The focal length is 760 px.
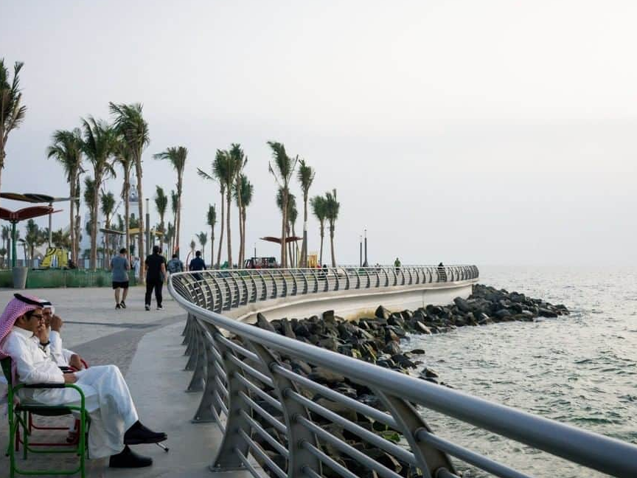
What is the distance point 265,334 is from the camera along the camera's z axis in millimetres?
3924

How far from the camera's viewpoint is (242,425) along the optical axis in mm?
5237

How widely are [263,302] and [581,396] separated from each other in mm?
9117

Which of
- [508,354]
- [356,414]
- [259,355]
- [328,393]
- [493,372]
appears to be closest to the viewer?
[328,393]

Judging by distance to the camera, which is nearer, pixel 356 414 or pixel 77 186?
pixel 356 414

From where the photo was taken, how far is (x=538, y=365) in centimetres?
2454

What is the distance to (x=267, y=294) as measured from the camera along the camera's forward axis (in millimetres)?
23893

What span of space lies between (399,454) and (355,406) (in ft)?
1.15

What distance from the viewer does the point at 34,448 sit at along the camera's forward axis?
6.01 m

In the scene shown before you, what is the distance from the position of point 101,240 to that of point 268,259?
1358 centimetres

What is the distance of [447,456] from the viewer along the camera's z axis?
2.51 meters

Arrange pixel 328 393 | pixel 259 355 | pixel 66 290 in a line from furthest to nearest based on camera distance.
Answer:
pixel 66 290, pixel 259 355, pixel 328 393

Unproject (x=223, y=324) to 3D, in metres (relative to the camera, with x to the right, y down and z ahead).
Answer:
(-0.64, 0.58, 5.09)

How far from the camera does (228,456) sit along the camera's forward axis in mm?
5350

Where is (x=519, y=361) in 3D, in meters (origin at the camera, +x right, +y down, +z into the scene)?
(6.71, 4.10, 25.13)

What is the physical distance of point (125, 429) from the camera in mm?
5226

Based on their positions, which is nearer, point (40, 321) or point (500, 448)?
point (40, 321)

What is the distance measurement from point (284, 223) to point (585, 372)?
125ft

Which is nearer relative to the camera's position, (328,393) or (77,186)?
(328,393)

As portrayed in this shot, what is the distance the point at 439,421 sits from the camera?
12.3 meters

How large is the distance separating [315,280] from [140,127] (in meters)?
19.2

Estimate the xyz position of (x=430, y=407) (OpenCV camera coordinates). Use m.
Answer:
(0.32, 0.49, 2.19)

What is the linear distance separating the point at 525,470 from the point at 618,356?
61.2 feet
